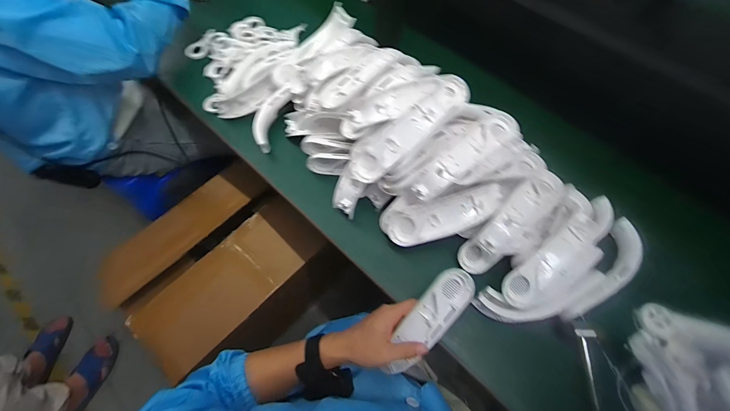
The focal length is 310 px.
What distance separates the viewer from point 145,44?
0.646m

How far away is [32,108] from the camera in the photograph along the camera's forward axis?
0.643 metres

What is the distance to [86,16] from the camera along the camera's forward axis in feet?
1.883

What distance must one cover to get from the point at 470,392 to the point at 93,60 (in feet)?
3.183

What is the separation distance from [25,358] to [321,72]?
1.429 meters

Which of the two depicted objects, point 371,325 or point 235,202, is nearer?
point 371,325

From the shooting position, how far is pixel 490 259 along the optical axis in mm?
502

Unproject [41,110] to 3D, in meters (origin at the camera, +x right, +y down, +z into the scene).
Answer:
(-0.684, -0.200, 0.655)

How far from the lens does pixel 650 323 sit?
0.510 meters

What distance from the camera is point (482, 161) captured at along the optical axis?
1.546ft

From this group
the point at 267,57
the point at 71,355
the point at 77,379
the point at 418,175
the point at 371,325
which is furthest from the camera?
the point at 71,355

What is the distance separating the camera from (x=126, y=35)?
619 millimetres

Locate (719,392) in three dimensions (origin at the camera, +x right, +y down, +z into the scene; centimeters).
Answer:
(43.8, 23.1, 38.3)

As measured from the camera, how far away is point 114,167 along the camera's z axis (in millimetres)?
857

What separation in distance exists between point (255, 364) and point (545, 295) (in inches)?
16.45

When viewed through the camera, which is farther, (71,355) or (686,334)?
(71,355)

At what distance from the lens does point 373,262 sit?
0.700 meters

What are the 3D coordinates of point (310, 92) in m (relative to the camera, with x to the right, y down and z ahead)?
(-0.101, -0.209, 0.576)

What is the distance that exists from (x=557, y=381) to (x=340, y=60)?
0.635 metres

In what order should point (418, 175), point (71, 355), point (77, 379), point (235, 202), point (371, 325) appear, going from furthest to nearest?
point (71, 355), point (77, 379), point (235, 202), point (418, 175), point (371, 325)

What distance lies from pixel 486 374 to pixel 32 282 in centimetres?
167.8

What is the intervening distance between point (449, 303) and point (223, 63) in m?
0.697
